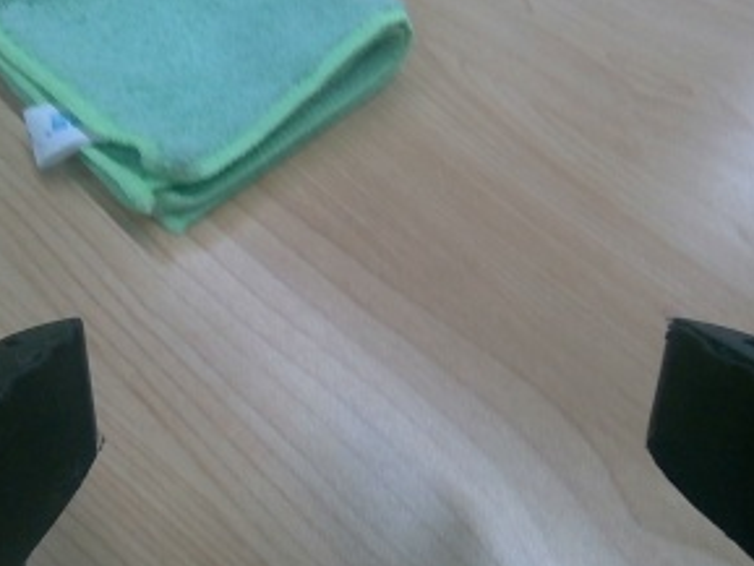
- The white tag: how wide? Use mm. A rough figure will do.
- 15 mm
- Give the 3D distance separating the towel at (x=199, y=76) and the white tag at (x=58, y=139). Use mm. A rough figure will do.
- 53 mm
